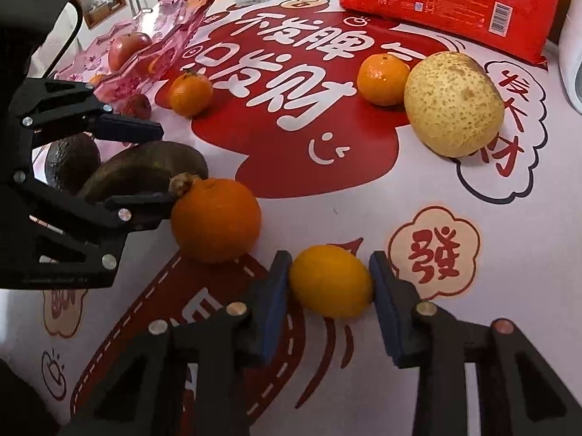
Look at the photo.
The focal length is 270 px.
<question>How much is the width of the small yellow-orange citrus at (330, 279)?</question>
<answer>37 mm</answer>
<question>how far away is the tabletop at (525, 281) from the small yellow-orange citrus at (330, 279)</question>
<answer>113 mm</answer>
